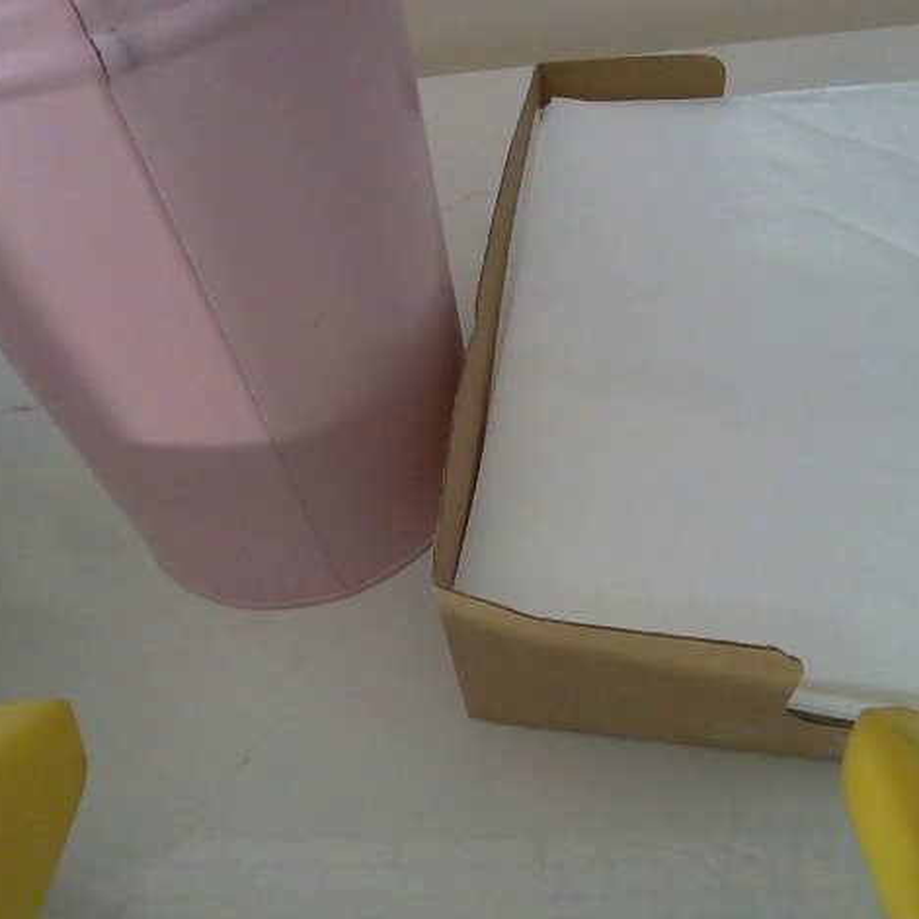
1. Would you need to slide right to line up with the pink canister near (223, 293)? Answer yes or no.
no
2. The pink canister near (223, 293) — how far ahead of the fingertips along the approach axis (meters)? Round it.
around 0.06 m
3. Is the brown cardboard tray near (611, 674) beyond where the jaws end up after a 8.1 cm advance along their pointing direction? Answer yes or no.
no
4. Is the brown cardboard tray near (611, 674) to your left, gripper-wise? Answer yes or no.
no
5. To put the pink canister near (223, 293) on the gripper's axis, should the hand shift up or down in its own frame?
up
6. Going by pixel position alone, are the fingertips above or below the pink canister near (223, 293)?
below
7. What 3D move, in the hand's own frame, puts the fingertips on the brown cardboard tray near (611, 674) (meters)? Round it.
right: 0.03 m; down: 0.02 m; forward: 0.04 m
